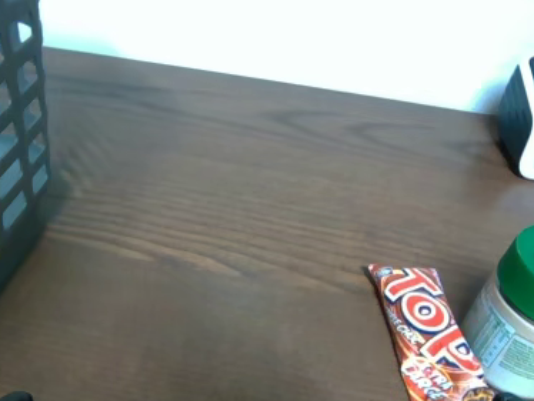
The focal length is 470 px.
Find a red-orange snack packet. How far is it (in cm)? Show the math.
Location: (450, 396)
Edges: (408, 395), (481, 371)
Size in the image = √((481 − 408)² + (395 − 371)²) = 77 px
Actual size ≈ 4.2 cm
Depth = focal length × actual size ÷ size in the image = 470 × 4.2 ÷ 77 = 25.6 cm
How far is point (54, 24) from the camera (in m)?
0.569
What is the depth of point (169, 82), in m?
0.543
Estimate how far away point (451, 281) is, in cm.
34.2
